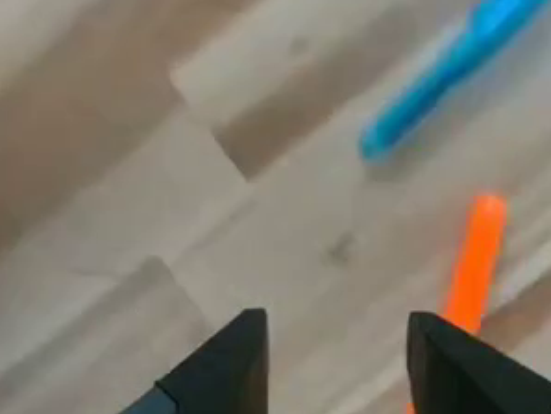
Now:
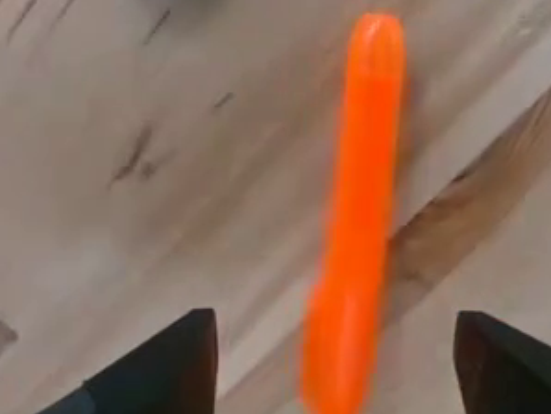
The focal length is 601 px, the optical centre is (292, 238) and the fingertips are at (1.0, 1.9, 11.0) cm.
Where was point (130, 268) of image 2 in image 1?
[319, 315]
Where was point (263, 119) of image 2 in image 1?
[418, 238]
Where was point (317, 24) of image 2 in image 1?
[457, 194]
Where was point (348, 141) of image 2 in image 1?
[468, 258]
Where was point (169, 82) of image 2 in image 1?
[369, 210]
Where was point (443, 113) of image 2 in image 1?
[518, 252]
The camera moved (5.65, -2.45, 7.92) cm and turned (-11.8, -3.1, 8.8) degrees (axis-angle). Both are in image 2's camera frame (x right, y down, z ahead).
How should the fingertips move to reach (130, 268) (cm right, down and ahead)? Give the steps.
In image 1: (319, 315)
Lens distortion: small
Corrected for the turn = (319, 315) rotated by (11.8, 3.1, -8.8) degrees = (353, 184)
Parallax in x = 353 − 130 = 223 px
Pixels from centre = 353 − 292 = 61 px
Depth = (focal length × move right − pixels from centre × move ahead) / parallax = (601 × 5.65 − 61 × 7.92) / 223 = (3395.65 − 483.12) / 223 = 2912.53 / 223 = 13.1 cm
Right of the camera = (x − centre x) × depth / focal length = (130 − 292) × 13.1 / 601 = -3.5 cm
Down from the camera = (y − centre y) × depth / focal length = (268 − 238) × 13.1 / 601 = 0.7 cm
From the fingertips = (right, down, depth) − fingertips = (-3.5, 0.7, 13.1) − (1.0, 1.9, 11.0) = (-4.5, -1.2, 2.1) cm
Between the fingers? no
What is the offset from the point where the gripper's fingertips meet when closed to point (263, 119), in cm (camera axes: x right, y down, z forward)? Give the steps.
In image 1: (418, 238)
Lens distortion: small
Corrected for the turn = (418, 238) rotated by (11.8, 3.1, -8.8) degrees = (445, 89)
Parallax in x = 445 − 263 = 182 px
Pixels from centre = 445 − 292 = 153 px
Depth = (focal length × move right − pixels from centre × move ahead) / parallax = (601 × 5.65 − 153 × 7.92) / 182 = (3395.65 − 1211.76) / 182 = 2183.89 / 182 = 12.0 cm
Right of the camera = (x − centre x) × depth / focal length = (263 − 292) × 12.0 / 601 = -0.6 cm
Down from the camera = (y − centre y) × depth / focal length = (119 − 238) × 12.0 / 601 = -2.4 cm
From the fingertips = (right, down, depth) − fingertips = (-0.6, -2.4, 12.0) − (1.0, 1.9, 11.0) = (-1.6, -4.3, 1.0) cm
Between the fingers? no
